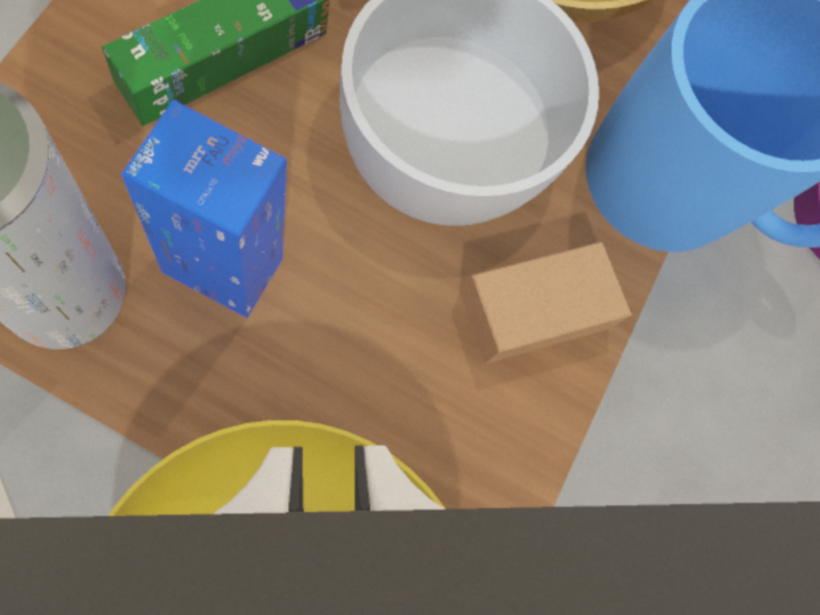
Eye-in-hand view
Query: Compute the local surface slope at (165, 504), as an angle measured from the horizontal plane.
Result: 56°
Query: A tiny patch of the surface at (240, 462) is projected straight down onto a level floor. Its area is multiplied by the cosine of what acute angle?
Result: 55°
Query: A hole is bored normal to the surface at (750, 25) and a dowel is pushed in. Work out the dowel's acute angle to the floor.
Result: 1°
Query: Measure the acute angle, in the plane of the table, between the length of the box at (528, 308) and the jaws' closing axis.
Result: 15°
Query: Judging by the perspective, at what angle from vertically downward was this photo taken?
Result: 19°
